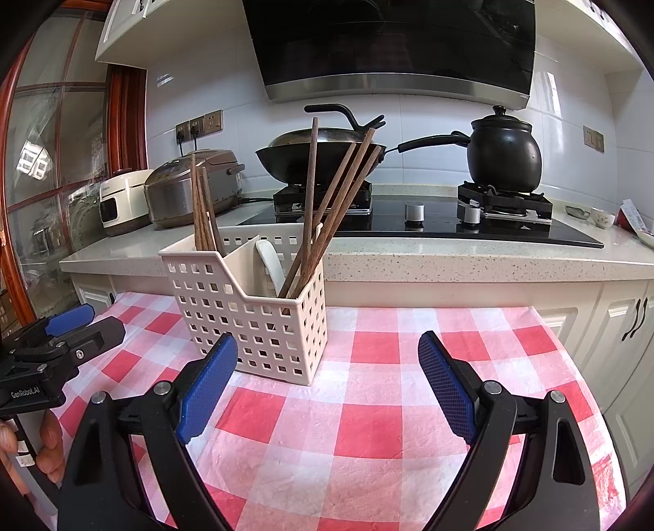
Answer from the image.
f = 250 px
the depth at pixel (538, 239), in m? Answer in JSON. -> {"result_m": 0.330}
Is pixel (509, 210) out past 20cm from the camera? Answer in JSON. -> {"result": true}
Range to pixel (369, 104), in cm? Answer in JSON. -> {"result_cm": 73.0}
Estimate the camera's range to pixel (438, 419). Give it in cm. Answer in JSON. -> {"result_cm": 18.4}
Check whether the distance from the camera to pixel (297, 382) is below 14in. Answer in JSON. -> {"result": true}
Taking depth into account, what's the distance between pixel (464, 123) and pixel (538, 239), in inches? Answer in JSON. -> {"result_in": 23.6}
